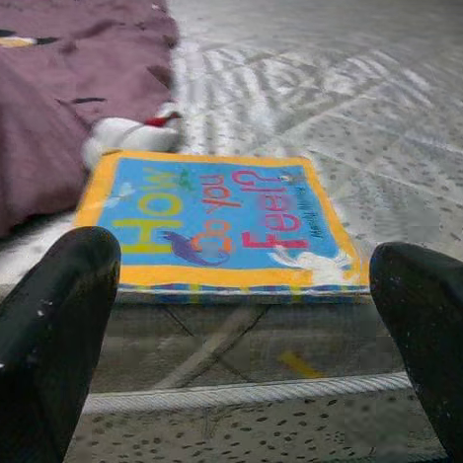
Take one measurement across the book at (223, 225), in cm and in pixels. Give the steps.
True size: about 18.4 cm
Edges: (75, 219), (343, 230)
Size in the image = sqrt((343 - 75)^2 + (230 - 219)^2) = 268 px
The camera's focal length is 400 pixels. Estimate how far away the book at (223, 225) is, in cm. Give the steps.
Depth = focal length * true size / size in the image = 400 * 18.4 / 268 = 27.5 cm
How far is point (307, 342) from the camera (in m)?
0.249
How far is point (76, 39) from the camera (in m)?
0.618
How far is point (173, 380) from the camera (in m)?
0.251
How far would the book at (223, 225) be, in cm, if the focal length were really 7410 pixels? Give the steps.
Depth = focal length * true size / size in the image = 7410 * 18.4 / 268 = 508.7 cm
